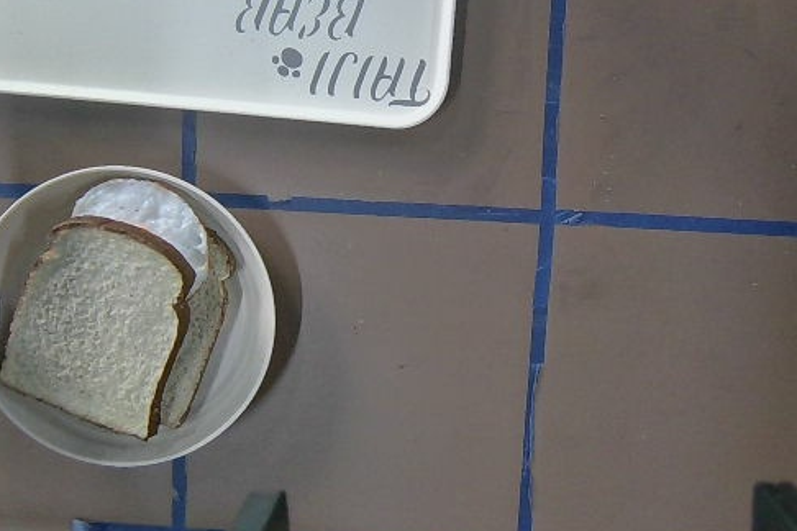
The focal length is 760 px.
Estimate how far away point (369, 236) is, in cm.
51.2
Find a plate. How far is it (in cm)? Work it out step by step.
Pixel: (235, 372)
Edges: (115, 166), (130, 465)
Size in the image = sqrt((130 - 115)^2 + (465 - 166)^2) = 299 px
Physical size ≈ 20.2 cm
Distance from the camera = focal length * physical size / size in the image = 760 * 20.2 / 299 = 51.3 cm
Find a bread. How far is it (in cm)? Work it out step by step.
Pixel: (100, 320)
Edges: (22, 297), (179, 345)
Size in the image = sqrt((179 - 22)^2 + (345 - 297)^2) = 164 px
Physical size ≈ 10.8 cm
Distance from the camera = focal length * physical size / size in the image = 760 * 10.8 / 164 = 50.0 cm
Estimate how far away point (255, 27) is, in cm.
50.3
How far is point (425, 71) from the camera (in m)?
0.50
